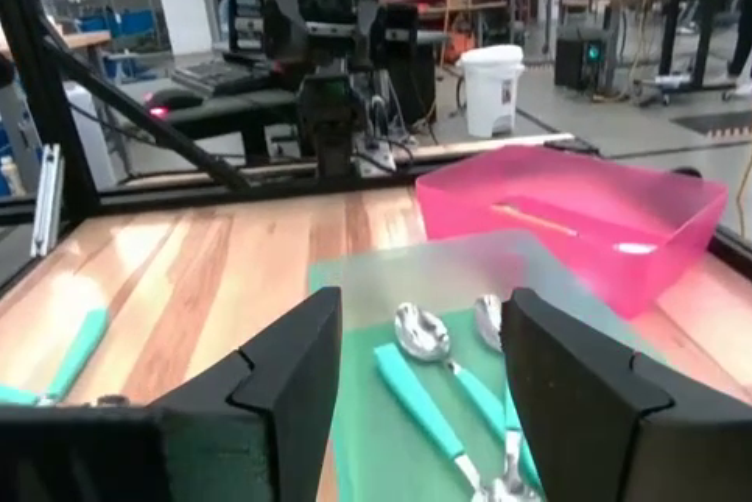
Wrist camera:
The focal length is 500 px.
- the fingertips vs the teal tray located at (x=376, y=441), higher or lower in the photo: higher
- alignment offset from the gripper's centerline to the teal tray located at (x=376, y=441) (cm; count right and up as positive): [-0.9, -18.7]
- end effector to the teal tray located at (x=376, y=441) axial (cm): 15.7
